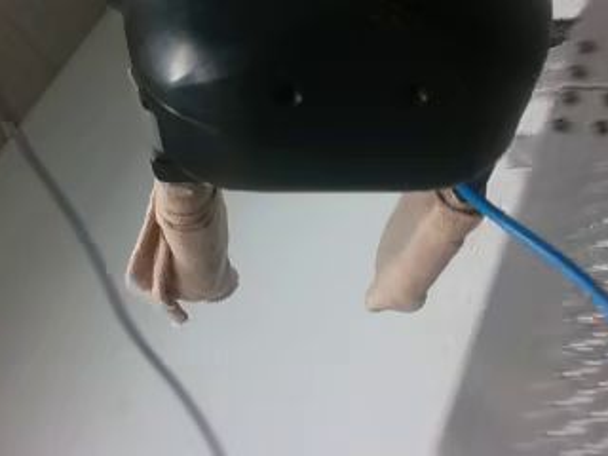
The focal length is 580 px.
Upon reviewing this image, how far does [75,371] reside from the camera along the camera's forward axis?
1.469 metres

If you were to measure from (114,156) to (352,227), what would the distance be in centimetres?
96.3

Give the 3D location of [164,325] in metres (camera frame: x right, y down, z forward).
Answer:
(-0.356, 0.250, 1.449)

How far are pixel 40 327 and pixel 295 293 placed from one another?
78.4 centimetres

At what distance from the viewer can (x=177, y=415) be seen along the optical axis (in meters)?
1.291

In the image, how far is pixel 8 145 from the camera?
2.275 m

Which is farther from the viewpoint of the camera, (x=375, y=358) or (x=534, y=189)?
(x=375, y=358)

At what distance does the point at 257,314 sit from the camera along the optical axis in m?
1.362

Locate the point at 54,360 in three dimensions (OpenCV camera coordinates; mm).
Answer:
(-673, 356, 1516)

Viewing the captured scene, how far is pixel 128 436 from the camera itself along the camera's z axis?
1.300m

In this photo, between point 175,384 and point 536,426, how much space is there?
1099mm

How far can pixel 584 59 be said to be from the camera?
1.694 feet

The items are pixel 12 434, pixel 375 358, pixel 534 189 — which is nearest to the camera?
pixel 534 189

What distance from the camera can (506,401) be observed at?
0.377 meters

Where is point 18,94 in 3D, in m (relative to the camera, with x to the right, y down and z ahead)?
(-1.165, -0.546, 2.320)

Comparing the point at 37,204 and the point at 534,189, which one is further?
the point at 37,204

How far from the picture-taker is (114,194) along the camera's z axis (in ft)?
5.996

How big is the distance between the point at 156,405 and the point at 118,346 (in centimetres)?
22.2

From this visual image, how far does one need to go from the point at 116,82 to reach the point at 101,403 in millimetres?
1326

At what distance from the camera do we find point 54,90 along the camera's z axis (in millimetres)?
2380

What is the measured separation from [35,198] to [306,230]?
108.9 cm

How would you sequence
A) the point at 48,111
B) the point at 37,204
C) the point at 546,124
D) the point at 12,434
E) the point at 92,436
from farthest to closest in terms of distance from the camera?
the point at 48,111
the point at 37,204
the point at 12,434
the point at 92,436
the point at 546,124

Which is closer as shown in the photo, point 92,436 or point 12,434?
point 92,436
